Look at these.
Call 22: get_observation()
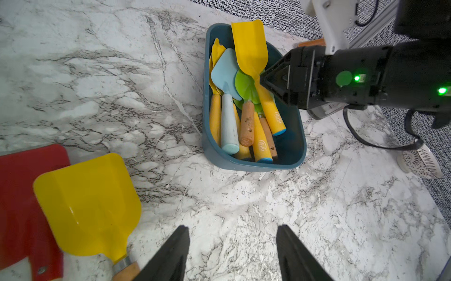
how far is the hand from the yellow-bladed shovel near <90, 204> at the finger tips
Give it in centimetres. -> 15.1 cm
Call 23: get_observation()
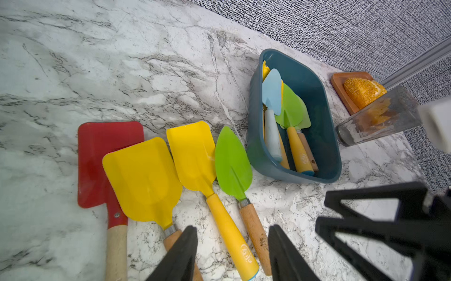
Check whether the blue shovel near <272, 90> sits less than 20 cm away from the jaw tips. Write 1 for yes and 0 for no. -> 0
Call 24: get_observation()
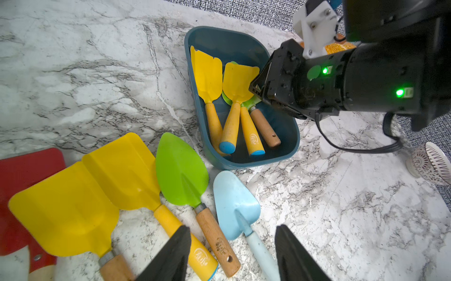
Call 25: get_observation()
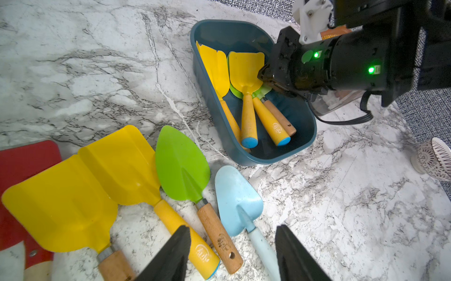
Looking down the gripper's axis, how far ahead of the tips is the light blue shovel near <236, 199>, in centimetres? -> 11.3 cm
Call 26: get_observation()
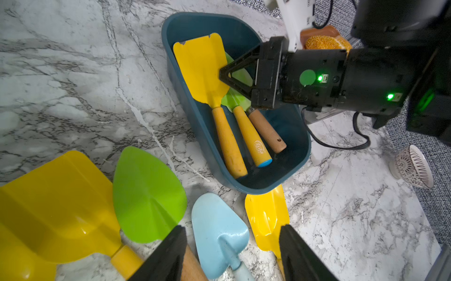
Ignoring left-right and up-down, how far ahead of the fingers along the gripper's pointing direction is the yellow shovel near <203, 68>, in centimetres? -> 18.7 cm
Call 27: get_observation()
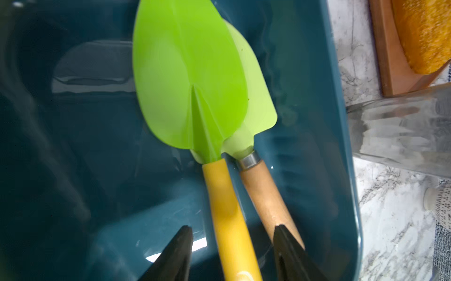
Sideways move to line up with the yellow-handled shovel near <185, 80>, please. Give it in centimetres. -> left by 2.6 cm
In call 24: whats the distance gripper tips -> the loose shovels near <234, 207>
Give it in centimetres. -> 15.1 cm
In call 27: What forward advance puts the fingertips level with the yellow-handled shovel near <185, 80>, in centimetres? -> 3.5 cm
